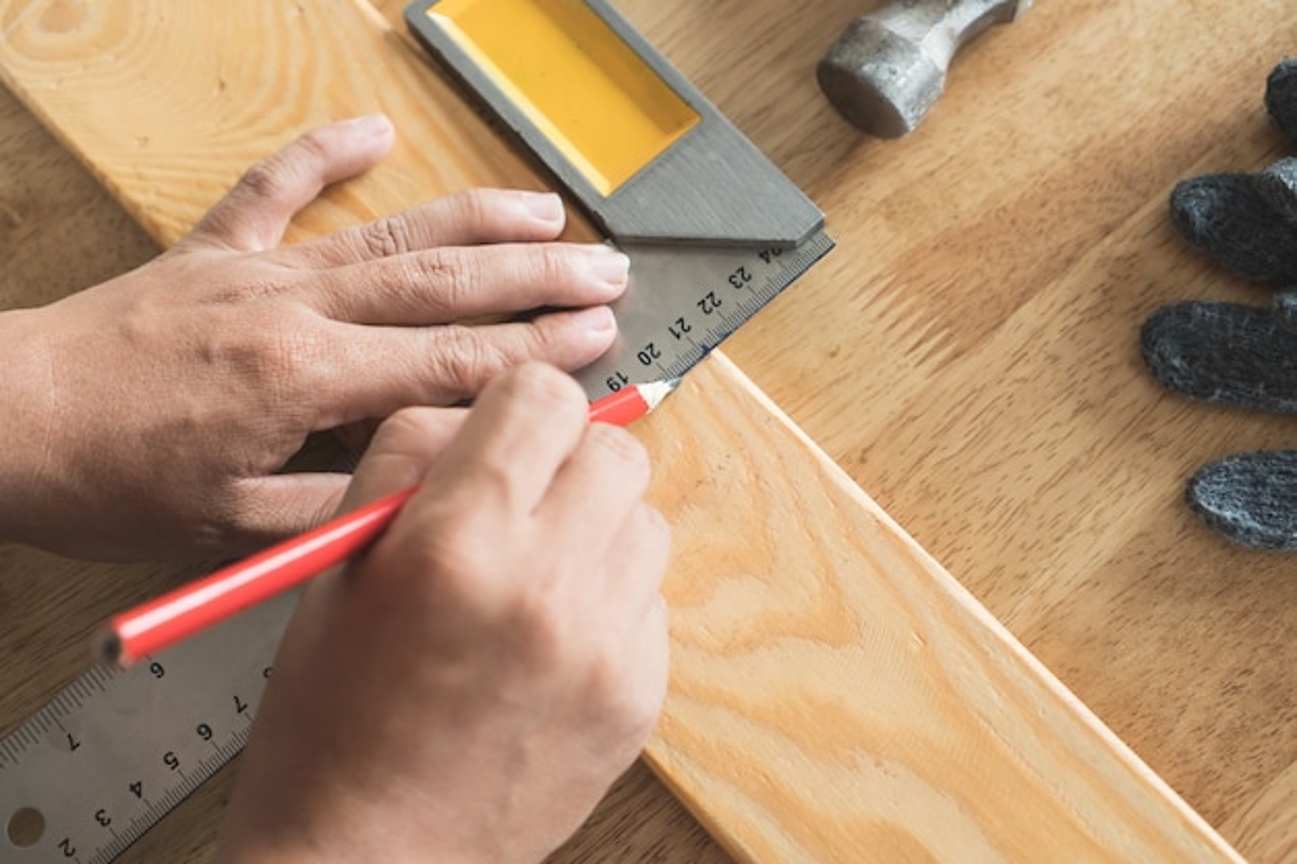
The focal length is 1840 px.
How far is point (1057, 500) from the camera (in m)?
0.612
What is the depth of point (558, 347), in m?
0.584
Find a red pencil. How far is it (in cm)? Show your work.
Location: (299, 558)
Opposite edges: (100, 653), (676, 380)
Span in pixels = √((676 − 100)² + (653 − 380)²) = 637 px
True span ≈ 15.5 cm
Depth = focal length × true span ÷ span in pixels = 1840 × 15.5 ÷ 637 = 44.8 cm
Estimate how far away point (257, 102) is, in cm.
62.5
